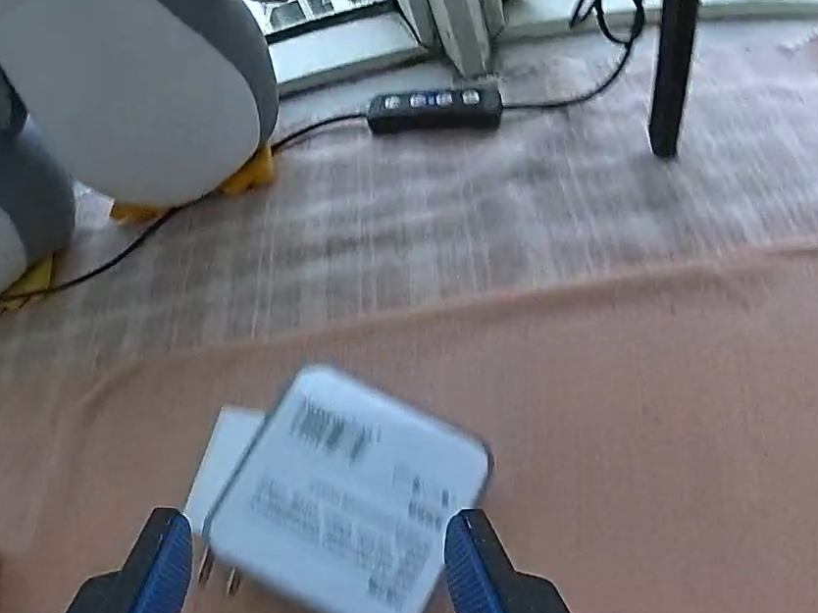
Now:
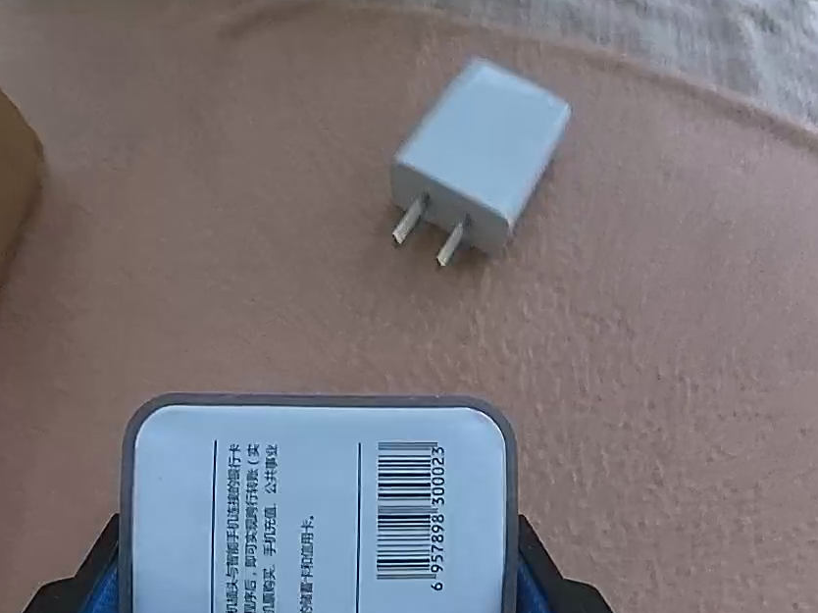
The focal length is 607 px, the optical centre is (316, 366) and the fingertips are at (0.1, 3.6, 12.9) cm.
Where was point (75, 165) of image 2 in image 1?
[13, 547]
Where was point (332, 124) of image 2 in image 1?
[160, 480]
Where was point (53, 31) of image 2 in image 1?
out of view
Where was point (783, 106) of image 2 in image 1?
[558, 266]
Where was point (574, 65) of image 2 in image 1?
[333, 350]
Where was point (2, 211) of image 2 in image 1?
out of view
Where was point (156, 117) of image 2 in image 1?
[54, 499]
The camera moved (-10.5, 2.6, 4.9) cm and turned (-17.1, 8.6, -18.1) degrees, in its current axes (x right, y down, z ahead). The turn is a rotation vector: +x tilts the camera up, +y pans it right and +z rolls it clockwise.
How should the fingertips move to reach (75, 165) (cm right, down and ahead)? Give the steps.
Same point in image 1: (13, 547)
Lens distortion: too large to triangulate
Estimated depth ≈ 18.8 cm
Right of the camera ≈ -8.3 cm
Down from the camera ≈ -6.9 cm
Offset = (right, down, depth) - fingertips = (-8.3, -6.9, 18.8) - (0.1, 3.6, 12.9) = (-8.4, -10.5, 5.9) cm
Is that point where the fingertips would close? no
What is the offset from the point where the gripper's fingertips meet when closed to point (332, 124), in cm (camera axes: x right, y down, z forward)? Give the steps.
Same point in image 1: (160, 480)
Lens distortion: small
With the camera's turn undone = (160, 480) rotated by (17.1, -8.6, 18.1) degrees = (58, 229)
Shift in x = 58 - 332 = -274 px
Pixels from centre = 58 - 316 = -258 px
Depth = (focal length * move right - pixels from centre * move ahead) / shift = (607 * (-10.5) - (-258) * 4.9) / (-274) = (-6373.5 - (-1264.2)) / (-274) = -5109.3 / (-274) = 18.6 cm
Right of the camera ≈ 0.5 cm
Down from the camera ≈ -7.9 cm
Offset = (right, down, depth) - fingertips = (0.5, -7.9, 18.6) - (0.1, 3.6, 12.9) = (0.4, -11.5, 5.7) cm
Is that point where the fingertips would close? no
